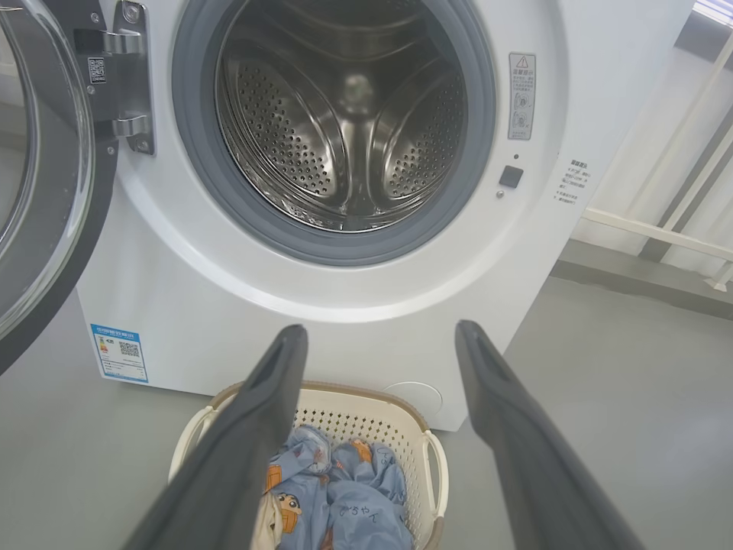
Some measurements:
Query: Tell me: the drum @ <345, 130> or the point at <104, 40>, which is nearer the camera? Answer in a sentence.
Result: The point at <104, 40> is closest.
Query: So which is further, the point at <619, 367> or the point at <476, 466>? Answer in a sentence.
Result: I think the point at <619, 367>.
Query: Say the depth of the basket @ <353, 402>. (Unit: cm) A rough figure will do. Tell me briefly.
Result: About 52 cm.
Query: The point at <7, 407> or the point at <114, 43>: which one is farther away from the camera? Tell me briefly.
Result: The point at <7, 407>, by depth.
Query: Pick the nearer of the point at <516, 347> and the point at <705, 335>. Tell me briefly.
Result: Should be the point at <516, 347>.
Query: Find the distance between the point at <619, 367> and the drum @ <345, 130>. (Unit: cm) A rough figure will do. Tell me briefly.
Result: Roughly 87 cm.
